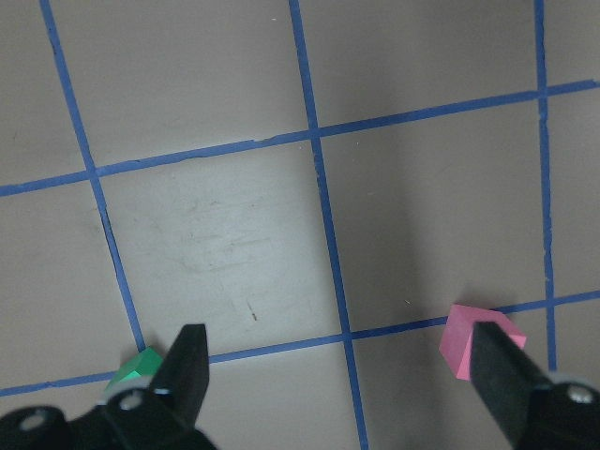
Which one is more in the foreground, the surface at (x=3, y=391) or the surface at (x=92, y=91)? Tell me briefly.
The surface at (x=92, y=91).
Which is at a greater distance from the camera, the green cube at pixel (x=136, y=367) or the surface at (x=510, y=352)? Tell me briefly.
The green cube at pixel (x=136, y=367) is the farther one.
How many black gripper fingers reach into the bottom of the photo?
Two black gripper fingers reach into the photo.
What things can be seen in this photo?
There is a pink block, a green block, two black gripper fingers and a pale surface marked with blue lines.
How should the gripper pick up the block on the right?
Center the open fingers over it, then close gently on opposite sides.
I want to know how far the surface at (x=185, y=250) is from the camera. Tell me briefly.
Approximately 49 centimetres.
